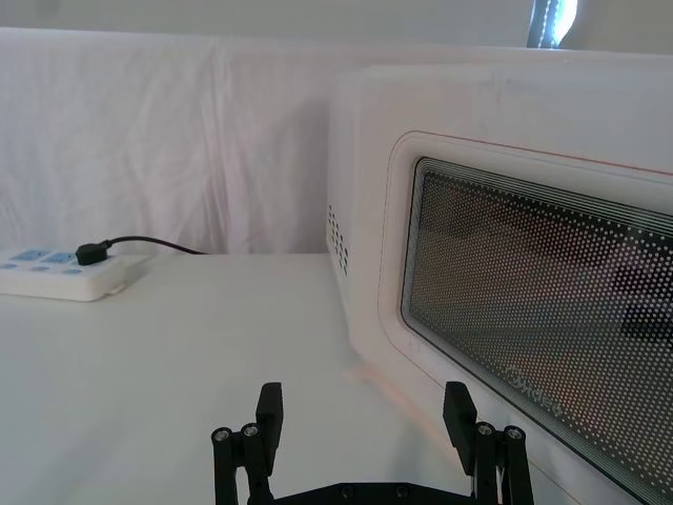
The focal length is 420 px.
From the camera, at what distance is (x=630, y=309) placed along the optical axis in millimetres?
176

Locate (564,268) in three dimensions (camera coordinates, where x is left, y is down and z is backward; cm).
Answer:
(-10.8, 0.8, -20.1)

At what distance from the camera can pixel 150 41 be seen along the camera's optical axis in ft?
1.910

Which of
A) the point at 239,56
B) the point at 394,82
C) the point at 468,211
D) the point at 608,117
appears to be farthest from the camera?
the point at 239,56

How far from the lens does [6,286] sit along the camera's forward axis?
18.96 inches

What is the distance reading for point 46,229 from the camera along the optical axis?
65.4 centimetres

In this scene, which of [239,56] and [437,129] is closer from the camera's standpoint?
[437,129]

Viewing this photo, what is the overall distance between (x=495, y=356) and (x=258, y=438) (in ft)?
0.504

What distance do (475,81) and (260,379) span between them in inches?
11.11

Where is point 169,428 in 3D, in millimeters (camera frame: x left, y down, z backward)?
(125, 129, -304)

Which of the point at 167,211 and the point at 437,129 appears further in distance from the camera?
the point at 167,211

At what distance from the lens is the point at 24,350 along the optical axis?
0.384 meters

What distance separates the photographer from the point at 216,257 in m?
0.615

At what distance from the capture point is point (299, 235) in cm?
70.1

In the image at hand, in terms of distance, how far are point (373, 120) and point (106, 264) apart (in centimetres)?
37.9

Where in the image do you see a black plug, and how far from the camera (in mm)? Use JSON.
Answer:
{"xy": [92, 254], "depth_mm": 498}

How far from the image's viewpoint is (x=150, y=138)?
62.1 centimetres
